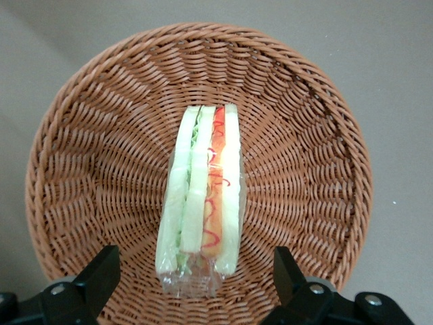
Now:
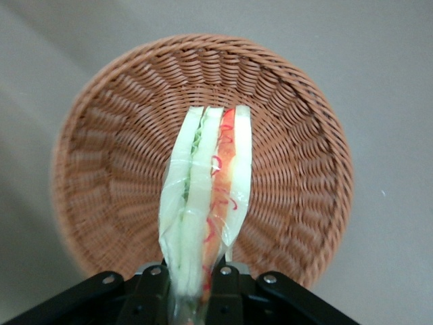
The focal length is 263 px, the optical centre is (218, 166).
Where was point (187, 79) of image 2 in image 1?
[188, 75]
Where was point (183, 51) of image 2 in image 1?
[188, 41]
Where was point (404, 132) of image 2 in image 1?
[414, 139]
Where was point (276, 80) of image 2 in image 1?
[289, 77]
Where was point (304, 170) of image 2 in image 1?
[315, 178]
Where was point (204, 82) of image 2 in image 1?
[207, 79]
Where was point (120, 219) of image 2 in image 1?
[106, 234]
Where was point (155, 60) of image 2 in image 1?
[155, 50]
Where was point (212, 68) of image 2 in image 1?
[218, 62]
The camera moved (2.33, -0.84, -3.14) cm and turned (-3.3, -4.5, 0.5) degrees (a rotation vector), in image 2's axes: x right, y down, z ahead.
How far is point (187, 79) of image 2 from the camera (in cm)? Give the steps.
Same point in image 1: (188, 75)
Lens distortion: small
Without the rotation = (188, 75) rotated by (3.3, 4.5, -0.5) degrees = (207, 58)
Parallax in y = 58 - 79 = -21 px
Pixels from centre = 58 - 166 = -108 px
Depth = (focal length * move down - pixels from centre * move ahead) / parallax = (263 * (-0.84) - (-108) * (-3.14)) / (-21) = (-220.92 - 339.12) / (-21) = -560.04 / (-21) = 26.7 cm
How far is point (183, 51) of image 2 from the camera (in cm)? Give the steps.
Same point in image 1: (188, 41)
Lens distortion: small
Without the rotation = (188, 41) rotated by (3.3, 4.5, -0.5) degrees = (207, 23)
Parallax in y = 23 - 51 = -28 px
Pixels from centre = 23 - 166 = -143 px
Depth = (focal length * move down - pixels from centre * move ahead) / parallax = (263 * (-0.84) - (-143) * (-3.14)) / (-28) = (-220.92 - 449.02) / (-28) = -669.94 / (-28) = 23.9 cm
